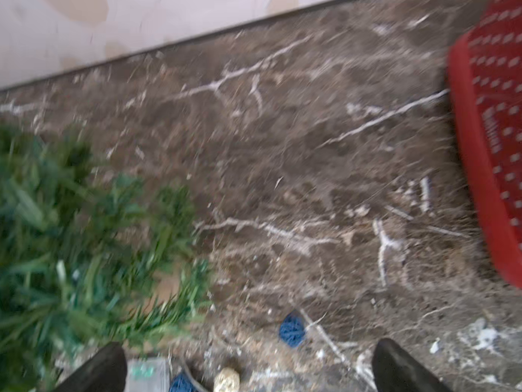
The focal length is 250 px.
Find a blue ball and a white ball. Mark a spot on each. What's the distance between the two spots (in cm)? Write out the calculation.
Blue ball: at (292, 332), depth ≈ 26.5 cm
White ball: at (226, 385), depth ≈ 27.5 cm
Gap in the image plane ≈ 9.0 cm
Depth gap = 27.5 - 26.5 = 1.0 cm
Distance = sqrt(gap in the image plane^2 + depth gap^2) = sqrt(9.0^2 + 1.0^2) = 9.1 cm
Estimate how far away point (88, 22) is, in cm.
46.1
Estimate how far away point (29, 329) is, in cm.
11.5
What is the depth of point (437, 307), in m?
0.26
